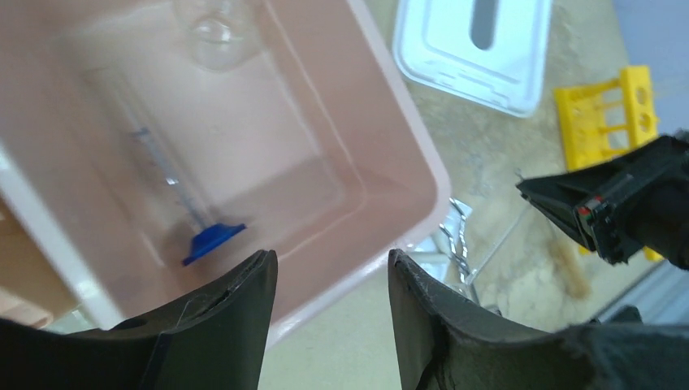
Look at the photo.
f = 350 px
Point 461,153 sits 419 millimetres from the camera.
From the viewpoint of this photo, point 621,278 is 522 millimetres away.
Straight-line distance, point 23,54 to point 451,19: 395 millimetres.
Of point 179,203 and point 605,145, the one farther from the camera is point 605,145.
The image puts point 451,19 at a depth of 400 millimetres.
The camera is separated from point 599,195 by 268 millimetres.
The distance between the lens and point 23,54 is 245 millimetres.
